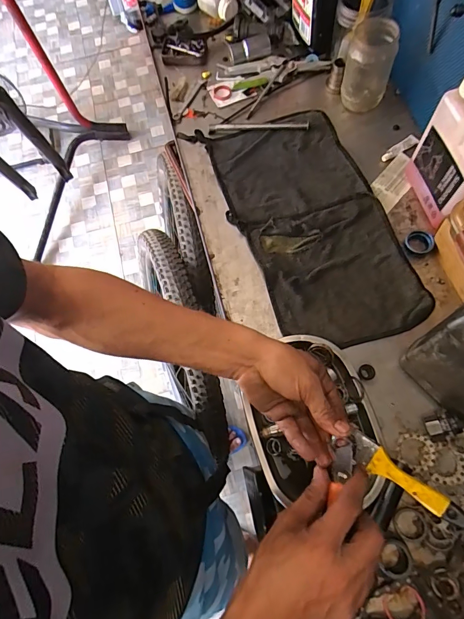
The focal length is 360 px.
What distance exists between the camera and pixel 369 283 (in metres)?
0.538

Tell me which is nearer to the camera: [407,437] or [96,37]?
[407,437]

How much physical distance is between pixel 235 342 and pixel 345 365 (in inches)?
7.21

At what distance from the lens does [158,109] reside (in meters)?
1.805

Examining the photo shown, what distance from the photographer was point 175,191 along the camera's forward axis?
83.1cm

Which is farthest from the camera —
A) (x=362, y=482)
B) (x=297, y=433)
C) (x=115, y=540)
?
(x=297, y=433)

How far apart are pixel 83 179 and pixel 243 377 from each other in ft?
5.265

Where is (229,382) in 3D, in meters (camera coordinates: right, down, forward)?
(-0.009, 0.274, 1.335)

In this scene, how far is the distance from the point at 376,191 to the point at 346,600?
54.0 centimetres

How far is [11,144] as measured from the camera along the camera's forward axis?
1.713 meters

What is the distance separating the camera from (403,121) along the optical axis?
2.050ft

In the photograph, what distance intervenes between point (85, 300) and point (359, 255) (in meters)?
0.402

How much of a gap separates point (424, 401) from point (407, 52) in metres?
0.564

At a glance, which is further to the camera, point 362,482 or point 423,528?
point 423,528

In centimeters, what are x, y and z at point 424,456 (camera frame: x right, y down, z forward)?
(24.3, 18.6, 45.1)

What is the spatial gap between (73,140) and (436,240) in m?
1.704

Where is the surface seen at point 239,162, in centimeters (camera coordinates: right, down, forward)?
(1.4, -25.7, 62.4)

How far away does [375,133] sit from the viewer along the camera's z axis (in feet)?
2.063

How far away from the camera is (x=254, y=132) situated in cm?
64.4

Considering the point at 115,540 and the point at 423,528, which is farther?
the point at 423,528

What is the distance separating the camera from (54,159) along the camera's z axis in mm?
1113

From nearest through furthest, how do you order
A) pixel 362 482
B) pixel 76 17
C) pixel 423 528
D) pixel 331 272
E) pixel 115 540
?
pixel 115 540
pixel 362 482
pixel 423 528
pixel 331 272
pixel 76 17

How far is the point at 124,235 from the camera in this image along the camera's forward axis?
1561mm
